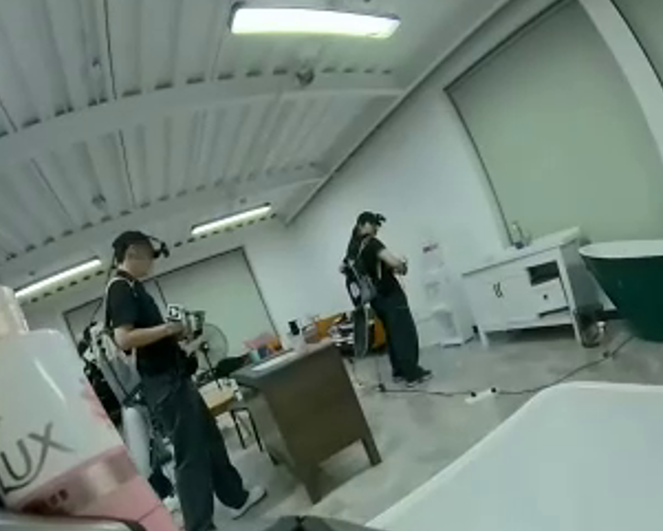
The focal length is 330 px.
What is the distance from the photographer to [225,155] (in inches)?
151.39

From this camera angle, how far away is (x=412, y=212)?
4.213 metres

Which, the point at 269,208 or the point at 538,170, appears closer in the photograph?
the point at 538,170

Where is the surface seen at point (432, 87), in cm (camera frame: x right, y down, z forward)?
(110.6, -198.4, 360.1)

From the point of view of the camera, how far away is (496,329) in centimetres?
301.7

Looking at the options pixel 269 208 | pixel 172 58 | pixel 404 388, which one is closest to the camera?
pixel 172 58

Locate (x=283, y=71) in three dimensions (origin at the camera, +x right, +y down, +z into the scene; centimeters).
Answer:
(-39.7, -175.0, 291.4)

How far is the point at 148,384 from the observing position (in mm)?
1534

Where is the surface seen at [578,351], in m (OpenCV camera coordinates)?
(1.882, 0.545, 2.186)

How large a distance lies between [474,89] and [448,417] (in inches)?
123.93

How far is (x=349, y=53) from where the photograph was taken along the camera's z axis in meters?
3.036

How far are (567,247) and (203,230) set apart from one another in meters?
4.201

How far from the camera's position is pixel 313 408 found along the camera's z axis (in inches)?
63.87

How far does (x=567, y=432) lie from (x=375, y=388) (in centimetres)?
259.6

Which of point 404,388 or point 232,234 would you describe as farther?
point 232,234

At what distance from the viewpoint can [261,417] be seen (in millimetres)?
1853

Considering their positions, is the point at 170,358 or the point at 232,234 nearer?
the point at 170,358

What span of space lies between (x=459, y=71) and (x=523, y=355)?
282.4cm

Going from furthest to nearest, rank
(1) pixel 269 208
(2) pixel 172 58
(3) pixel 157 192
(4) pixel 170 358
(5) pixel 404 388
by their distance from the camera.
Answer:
1. (1) pixel 269 208
2. (3) pixel 157 192
3. (5) pixel 404 388
4. (2) pixel 172 58
5. (4) pixel 170 358

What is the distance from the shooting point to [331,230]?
18.406 ft

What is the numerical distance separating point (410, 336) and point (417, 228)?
5.396 ft

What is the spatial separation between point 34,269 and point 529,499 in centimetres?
494.8

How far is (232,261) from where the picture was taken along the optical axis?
5.006 m
